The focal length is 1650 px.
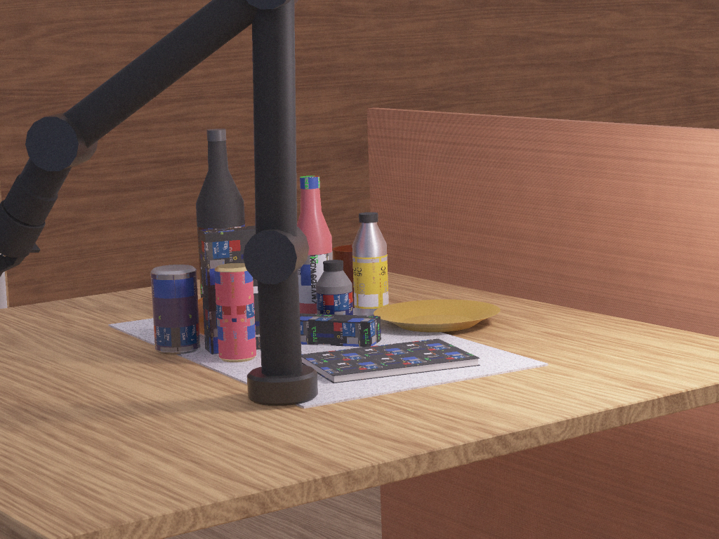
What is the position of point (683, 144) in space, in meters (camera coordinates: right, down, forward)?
(0.498, -0.192, 2.539)

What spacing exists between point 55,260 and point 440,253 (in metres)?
2.182

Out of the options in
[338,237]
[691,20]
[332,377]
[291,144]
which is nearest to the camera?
[291,144]

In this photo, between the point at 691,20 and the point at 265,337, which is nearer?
the point at 265,337

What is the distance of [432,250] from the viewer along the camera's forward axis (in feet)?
10.162

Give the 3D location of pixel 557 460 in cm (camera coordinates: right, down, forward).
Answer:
(34.5, 33.3, 287.7)

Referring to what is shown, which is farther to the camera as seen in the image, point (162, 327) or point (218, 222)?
point (218, 222)

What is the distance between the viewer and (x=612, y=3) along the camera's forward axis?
6154 millimetres

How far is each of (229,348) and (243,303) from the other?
66 mm

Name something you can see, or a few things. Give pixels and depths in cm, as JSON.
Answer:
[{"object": "can", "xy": [175, 309], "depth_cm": 237.0}]

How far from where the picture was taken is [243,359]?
7.604 feet

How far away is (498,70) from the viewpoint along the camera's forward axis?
587.7 cm

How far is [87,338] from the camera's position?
253.5 cm

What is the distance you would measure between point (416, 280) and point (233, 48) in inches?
97.38

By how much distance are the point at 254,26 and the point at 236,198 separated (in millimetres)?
609

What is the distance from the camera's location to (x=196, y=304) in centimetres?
239.5

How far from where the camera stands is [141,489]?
1747 mm

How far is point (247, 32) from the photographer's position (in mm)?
5271
